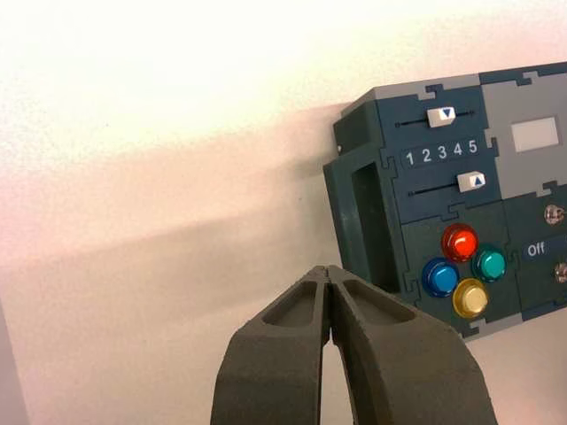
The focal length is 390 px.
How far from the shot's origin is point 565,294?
33.4cm

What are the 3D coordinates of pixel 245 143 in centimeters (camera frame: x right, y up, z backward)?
(-3.5, 6.4, -36.2)

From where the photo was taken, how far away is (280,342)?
8.2 cm

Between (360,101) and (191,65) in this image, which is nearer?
(360,101)

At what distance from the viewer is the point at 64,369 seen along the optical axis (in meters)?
0.328

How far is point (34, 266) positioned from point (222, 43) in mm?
253

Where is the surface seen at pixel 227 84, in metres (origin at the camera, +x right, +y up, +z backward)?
(-0.052, 0.119, -0.359)

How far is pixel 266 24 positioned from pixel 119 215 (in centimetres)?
22.4

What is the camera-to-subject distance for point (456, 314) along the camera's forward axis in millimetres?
309

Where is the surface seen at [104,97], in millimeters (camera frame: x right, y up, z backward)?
(-153, 99, -337)

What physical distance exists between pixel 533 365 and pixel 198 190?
42.5 centimetres

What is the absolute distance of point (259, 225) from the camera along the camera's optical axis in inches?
14.32

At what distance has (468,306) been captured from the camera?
30.3 centimetres

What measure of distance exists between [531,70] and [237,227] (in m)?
0.299

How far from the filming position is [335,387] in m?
0.380

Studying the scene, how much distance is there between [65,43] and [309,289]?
0.334 meters

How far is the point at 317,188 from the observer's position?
14.78 inches

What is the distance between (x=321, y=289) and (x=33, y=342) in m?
0.313

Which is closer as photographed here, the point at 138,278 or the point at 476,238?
the point at 476,238

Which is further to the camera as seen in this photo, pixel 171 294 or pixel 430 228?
pixel 171 294

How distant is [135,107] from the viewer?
1.122 feet
